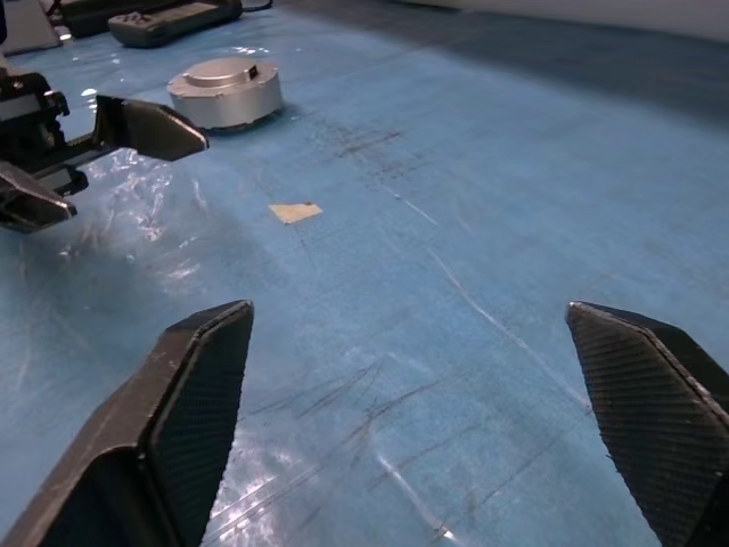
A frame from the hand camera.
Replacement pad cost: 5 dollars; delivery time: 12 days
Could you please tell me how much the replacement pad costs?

The replacement pad costs 5 dollars.

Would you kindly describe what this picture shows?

The picture shows a scuffed blue surface seen between two dark gripper fingers, with a round silver object, a small tan scrap and another black gripper toward the left.

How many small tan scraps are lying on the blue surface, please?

Just one.

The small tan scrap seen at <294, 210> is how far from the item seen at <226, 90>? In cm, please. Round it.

15

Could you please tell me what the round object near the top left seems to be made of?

It seems to be made of silver-coloured metal.

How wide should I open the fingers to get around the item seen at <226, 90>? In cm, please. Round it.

9

